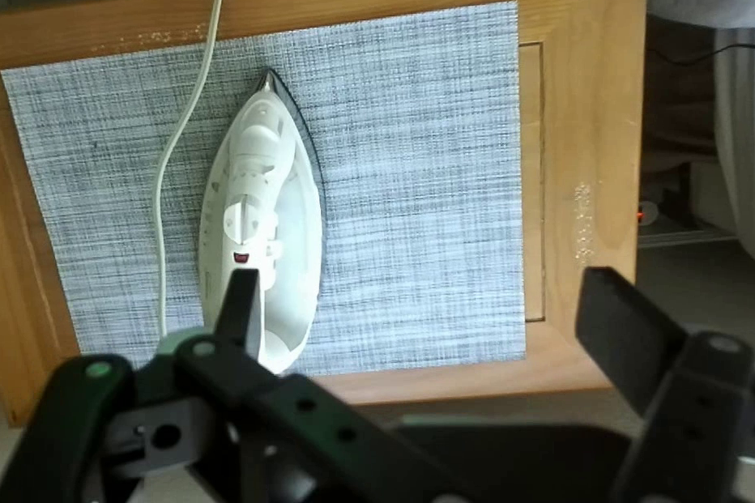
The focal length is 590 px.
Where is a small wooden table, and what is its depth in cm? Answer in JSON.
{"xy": [597, 123], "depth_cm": 50.9}
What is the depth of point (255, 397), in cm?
9.3
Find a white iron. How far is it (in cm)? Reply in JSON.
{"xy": [254, 188], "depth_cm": 43.1}
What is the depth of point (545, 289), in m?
0.557
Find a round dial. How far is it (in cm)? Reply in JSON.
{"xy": [241, 219], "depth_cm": 42.1}
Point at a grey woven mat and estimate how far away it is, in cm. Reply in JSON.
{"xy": [420, 162], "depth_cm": 52.9}
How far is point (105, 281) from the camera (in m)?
0.588
